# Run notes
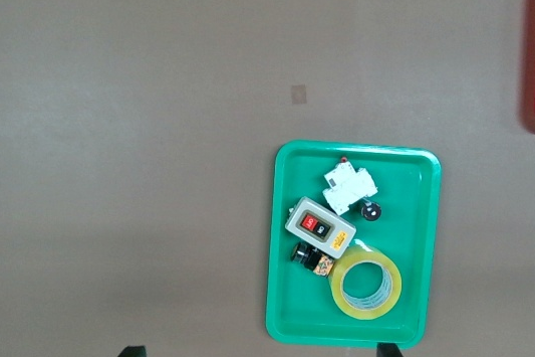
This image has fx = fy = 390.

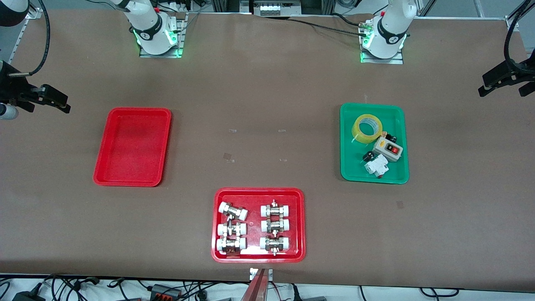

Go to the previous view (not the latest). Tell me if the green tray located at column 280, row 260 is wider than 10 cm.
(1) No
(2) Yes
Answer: 2
